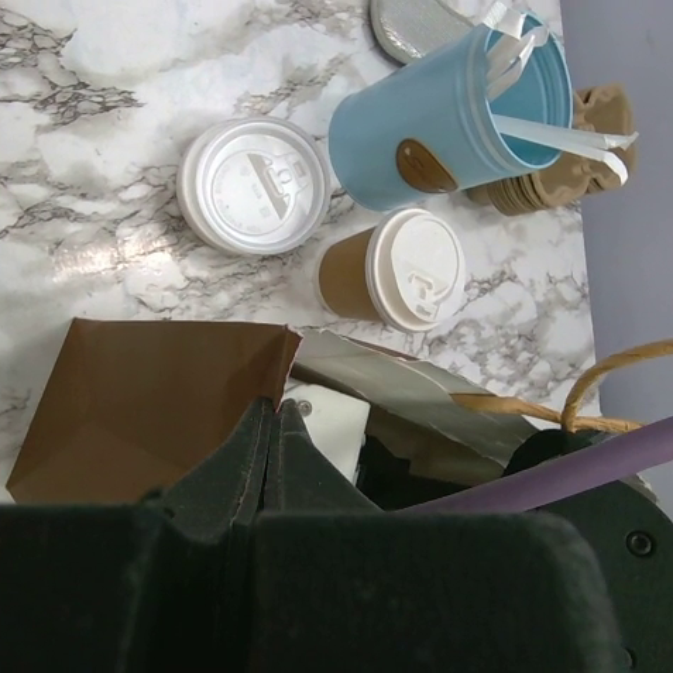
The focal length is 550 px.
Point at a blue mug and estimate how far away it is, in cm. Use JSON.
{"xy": [415, 136], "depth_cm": 39.4}
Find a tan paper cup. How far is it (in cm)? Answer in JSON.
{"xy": [397, 274], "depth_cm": 37.2}
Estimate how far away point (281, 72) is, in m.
0.441
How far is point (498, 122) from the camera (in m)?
0.414
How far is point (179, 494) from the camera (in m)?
0.083
